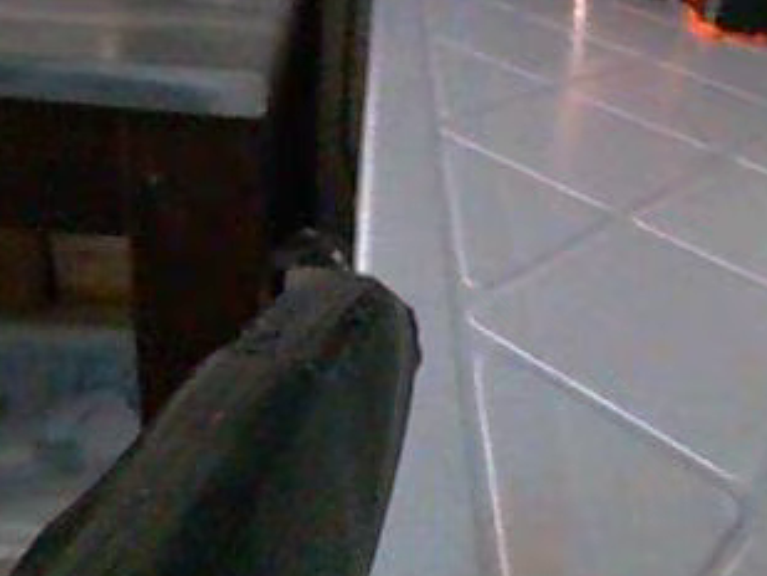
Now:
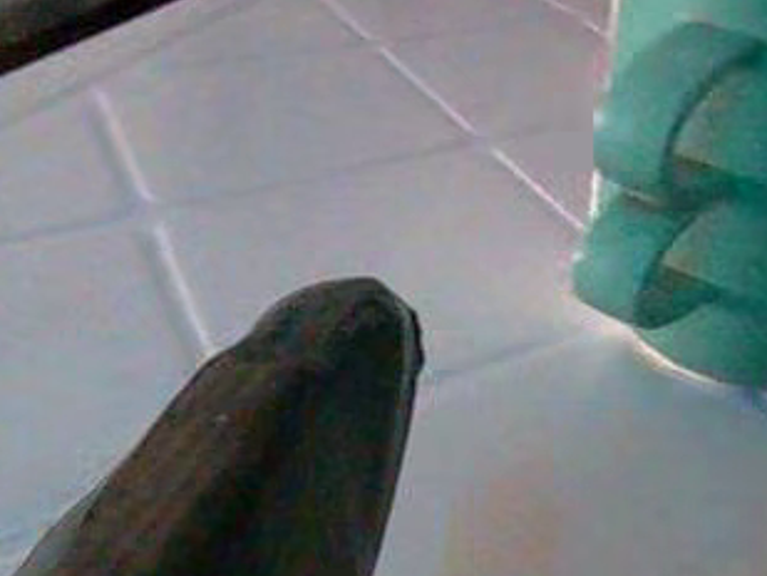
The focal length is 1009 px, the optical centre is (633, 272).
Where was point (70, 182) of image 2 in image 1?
[557, 205]
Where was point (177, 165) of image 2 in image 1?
[595, 188]
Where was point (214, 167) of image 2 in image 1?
[618, 188]
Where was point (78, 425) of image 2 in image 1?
out of view
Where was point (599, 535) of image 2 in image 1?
out of view
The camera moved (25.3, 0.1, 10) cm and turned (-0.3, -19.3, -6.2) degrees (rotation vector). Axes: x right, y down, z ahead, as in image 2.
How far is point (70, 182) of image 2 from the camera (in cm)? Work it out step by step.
Match in image 1: (557, 205)
Lens distortion: small
Corrected for the turn = (557, 205) rotated by (0.3, 19.3, 6.2) degrees = (911, 208)
Shift in x = 911 − 70 = 841 px
Pixels from centre = 911 − 633 = 278 px
Depth = (focal length × move right − pixels from centre × move ahead) ÷ shift = (1009 × 25.3 − 278 × 10) ÷ 841 = (25527.7 − 2780) ÷ 841 = 22747.7 ÷ 841 = 27.0 cm
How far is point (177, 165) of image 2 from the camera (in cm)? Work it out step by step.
Match in image 1: (595, 188)
Lens distortion: small
Corrected for the turn = (595, 188) rotated by (0.3, 19.3, 6.2) degrees = (954, 194)
Shift in x = 954 − 177 = 777 px
Pixels from centre = 954 − 633 = 321 px
Depth = (focal length × move right − pixels from centre × move ahead) ÷ shift = (1009 × 25.3 − 321 × 10) ÷ 777 = (25527.7 − 3210) ÷ 777 = 22317.7 ÷ 777 = 28.7 cm
